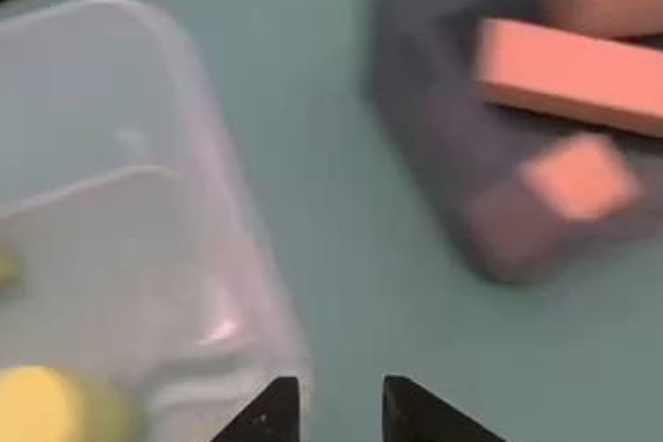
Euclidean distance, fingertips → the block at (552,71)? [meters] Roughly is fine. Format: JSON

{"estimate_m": 0.19}

